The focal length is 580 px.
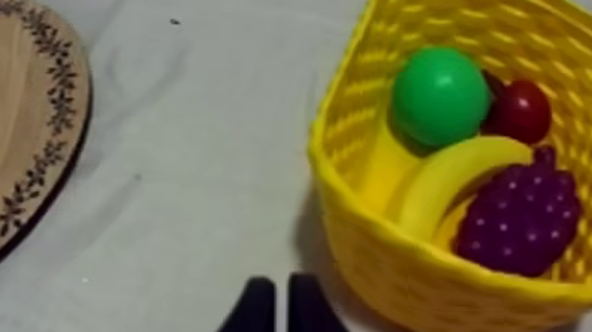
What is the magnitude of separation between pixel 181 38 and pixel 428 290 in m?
0.28

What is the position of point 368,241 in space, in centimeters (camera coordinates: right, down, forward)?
(3.1, 3.2, 24.4)

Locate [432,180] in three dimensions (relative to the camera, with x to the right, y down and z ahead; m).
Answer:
(0.079, 0.008, 0.332)

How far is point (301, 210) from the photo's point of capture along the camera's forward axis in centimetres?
34.9

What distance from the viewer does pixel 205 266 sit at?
12.66 inches

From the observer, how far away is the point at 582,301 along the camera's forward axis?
208 millimetres

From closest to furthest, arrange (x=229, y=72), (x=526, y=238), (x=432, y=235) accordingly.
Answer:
(x=526, y=238)
(x=432, y=235)
(x=229, y=72)

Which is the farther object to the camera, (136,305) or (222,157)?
(222,157)

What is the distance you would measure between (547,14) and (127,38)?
306 mm

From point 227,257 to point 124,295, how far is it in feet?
0.20

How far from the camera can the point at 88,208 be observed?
33.7 cm

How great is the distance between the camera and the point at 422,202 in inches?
12.87

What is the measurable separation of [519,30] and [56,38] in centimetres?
33.9

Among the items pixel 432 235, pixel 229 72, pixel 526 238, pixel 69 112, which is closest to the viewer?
pixel 526 238

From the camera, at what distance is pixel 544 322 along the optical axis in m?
0.24

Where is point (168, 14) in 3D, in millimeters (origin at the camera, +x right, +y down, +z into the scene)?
(-103, -121, 448)

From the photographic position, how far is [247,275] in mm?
321

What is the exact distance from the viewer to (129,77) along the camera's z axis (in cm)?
40.5

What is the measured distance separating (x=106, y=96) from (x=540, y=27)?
0.30 metres

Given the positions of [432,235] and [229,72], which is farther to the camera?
[229,72]

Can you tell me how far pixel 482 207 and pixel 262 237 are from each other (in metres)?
0.13

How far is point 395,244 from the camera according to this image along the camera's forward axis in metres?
0.23

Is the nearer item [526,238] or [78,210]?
[526,238]
